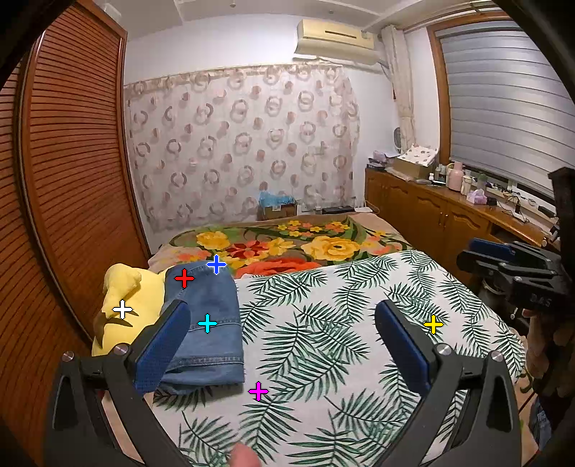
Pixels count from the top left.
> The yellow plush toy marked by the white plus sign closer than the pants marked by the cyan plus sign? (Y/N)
N
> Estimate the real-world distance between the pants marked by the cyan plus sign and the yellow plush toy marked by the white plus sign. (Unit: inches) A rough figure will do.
13
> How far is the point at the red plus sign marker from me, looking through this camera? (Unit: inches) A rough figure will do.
15
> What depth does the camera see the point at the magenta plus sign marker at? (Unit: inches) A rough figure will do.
10
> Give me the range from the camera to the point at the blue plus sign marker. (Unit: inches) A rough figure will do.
16
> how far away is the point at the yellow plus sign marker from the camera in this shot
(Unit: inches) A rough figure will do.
12
